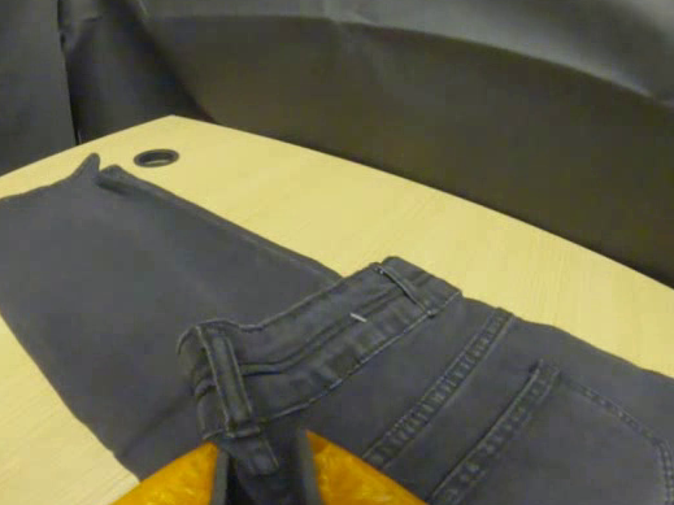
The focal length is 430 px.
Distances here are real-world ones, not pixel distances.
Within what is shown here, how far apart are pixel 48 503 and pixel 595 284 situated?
429mm

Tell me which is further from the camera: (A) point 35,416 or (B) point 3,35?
(B) point 3,35

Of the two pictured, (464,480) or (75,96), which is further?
(75,96)

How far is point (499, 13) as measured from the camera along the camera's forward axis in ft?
1.074

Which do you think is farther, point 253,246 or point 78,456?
point 253,246

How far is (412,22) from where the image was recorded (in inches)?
14.77

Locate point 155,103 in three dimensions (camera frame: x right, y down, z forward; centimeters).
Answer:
(-28.2, -28.0, 58.7)

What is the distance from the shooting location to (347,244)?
0.330m

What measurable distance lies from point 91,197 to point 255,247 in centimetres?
17.8

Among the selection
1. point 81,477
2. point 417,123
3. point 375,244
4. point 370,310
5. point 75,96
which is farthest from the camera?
point 75,96

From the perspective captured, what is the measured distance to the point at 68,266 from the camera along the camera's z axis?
0.825ft

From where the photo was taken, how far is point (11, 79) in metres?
0.505

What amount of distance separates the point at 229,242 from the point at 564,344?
248 mm

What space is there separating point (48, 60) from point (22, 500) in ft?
2.339

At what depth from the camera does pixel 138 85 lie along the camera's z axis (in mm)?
562

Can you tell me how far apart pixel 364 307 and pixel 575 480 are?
0.168 meters

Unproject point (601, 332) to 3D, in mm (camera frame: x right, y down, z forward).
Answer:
(212, 66, 273)

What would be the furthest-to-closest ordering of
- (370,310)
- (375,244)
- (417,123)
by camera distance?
(417,123) → (375,244) → (370,310)

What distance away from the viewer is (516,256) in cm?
35.0

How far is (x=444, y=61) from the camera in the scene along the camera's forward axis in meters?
0.385

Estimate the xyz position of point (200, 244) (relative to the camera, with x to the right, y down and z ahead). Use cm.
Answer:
(-9.8, -0.7, 29.0)

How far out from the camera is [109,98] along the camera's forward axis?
1.871 feet

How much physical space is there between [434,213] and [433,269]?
10.5 centimetres
